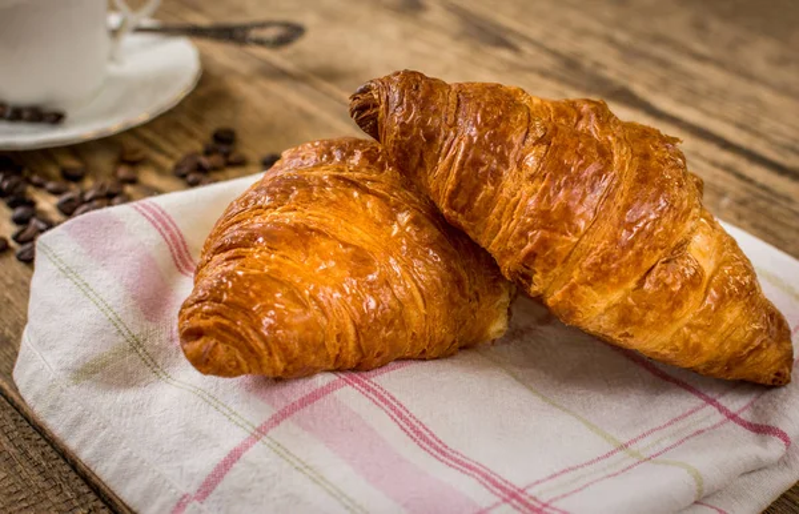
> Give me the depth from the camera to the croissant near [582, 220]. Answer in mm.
About 412 mm.
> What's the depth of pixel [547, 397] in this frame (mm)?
The depth is 438 mm.
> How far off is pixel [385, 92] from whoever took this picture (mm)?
Approximately 432 mm.
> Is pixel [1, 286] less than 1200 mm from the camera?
Yes.
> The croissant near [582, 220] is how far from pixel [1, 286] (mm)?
Estimated: 208 mm.
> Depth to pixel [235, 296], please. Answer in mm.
397 mm, roughly.
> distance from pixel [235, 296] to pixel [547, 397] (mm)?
Just about 103 mm.
